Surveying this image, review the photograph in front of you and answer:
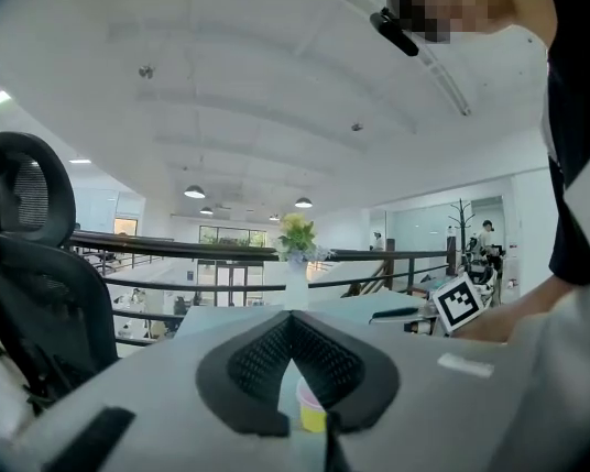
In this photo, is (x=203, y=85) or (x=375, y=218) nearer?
(x=203, y=85)

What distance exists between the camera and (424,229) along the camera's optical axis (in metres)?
4.361

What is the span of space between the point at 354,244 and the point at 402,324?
4.703 meters

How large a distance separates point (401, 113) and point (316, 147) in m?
2.164

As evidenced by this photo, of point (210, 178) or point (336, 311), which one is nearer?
point (336, 311)

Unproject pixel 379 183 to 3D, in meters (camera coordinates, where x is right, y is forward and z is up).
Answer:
(2.190, 3.976, 1.358)

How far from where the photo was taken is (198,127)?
10.123 ft

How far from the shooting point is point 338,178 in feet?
16.897

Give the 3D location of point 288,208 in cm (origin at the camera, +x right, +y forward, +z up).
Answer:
(-23.5, 654.5, 109.7)

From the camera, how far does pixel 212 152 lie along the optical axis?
153.91 inches

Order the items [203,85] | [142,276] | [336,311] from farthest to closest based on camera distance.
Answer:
[142,276] > [203,85] > [336,311]

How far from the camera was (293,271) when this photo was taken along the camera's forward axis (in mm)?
581

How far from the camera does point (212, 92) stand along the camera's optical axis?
225.6 cm

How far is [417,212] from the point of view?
4535 mm

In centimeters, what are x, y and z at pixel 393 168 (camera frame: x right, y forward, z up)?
(239.8, 356.7, 161.1)

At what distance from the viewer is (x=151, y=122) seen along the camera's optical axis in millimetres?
2580

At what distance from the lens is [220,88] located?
219.2 centimetres

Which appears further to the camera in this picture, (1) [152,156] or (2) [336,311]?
(1) [152,156]

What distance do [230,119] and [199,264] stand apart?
5.861 m

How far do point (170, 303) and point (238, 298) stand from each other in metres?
2.625

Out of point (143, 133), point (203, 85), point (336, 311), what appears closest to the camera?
point (336, 311)

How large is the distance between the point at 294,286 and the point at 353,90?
10.697 ft

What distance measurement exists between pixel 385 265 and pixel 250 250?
3541 millimetres
